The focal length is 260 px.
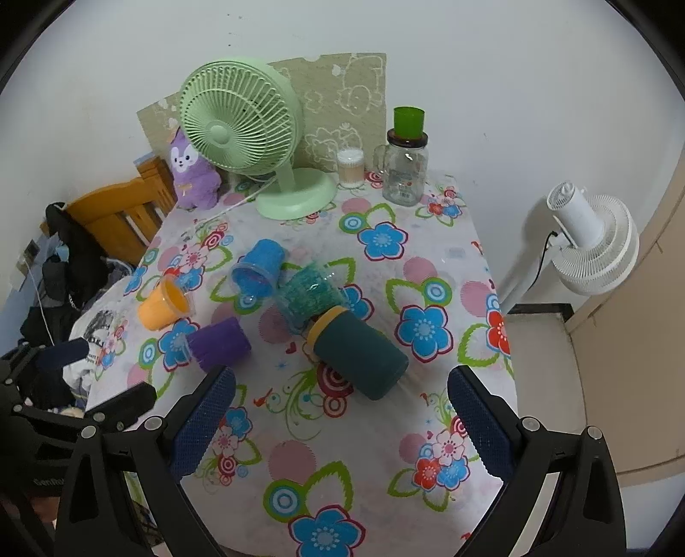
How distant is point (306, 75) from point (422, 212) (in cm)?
36.6

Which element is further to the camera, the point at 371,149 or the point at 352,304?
the point at 371,149

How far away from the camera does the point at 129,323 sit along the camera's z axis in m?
0.39

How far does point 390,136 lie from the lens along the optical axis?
0.39 meters

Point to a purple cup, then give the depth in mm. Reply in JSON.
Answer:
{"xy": [221, 345], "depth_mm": 293}

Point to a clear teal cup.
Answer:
(311,298)

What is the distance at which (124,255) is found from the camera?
2.600ft

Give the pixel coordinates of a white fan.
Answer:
[595, 244]

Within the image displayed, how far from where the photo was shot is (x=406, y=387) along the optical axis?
30.0cm

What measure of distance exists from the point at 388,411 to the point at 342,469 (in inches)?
3.49

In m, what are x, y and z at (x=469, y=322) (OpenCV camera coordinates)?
(0.183, 0.042, 0.340)

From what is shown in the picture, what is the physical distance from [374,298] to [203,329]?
23.8 centimetres

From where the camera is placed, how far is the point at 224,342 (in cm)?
29.6

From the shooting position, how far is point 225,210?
1.745ft

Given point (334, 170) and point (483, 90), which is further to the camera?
point (334, 170)

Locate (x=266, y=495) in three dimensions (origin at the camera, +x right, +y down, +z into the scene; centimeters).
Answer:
(-8.8, 24.0, 23.4)

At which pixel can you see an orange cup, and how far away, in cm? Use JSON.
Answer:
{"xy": [163, 306], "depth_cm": 33.4}

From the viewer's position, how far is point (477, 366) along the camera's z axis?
303 millimetres

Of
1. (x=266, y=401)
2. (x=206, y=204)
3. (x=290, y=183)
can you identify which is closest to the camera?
(x=266, y=401)

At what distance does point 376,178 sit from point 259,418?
52.2 centimetres

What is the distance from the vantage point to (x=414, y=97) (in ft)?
1.35

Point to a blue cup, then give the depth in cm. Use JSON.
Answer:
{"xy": [259, 268], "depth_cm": 34.3}
